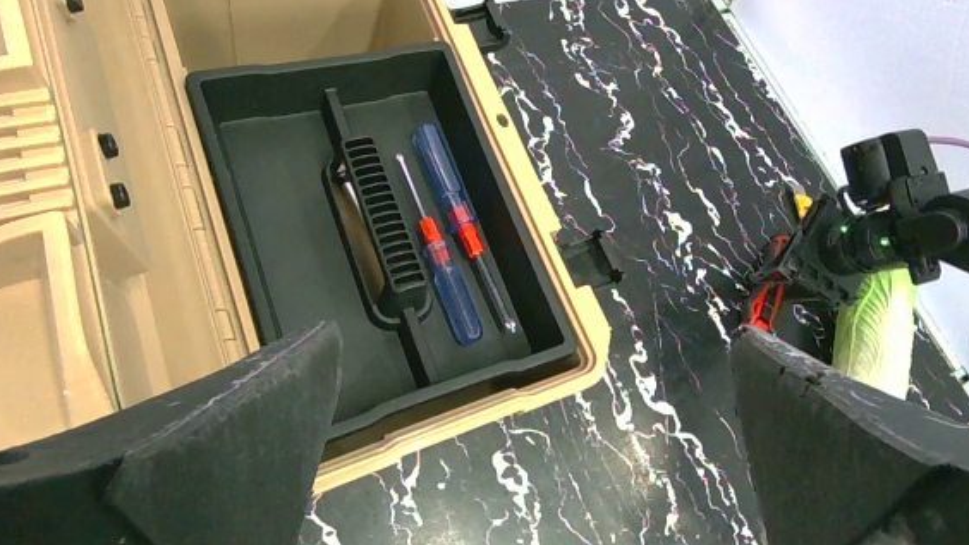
- TCP to the black tray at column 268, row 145 along tool axis (centimetres): 31.7
- sideways move to the toolbox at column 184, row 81 (centimetres): left by 25.3
- TCP to the toolbox along tool axis (centimetres): 31.3
- the black tray lateral side relative to the gripper: left
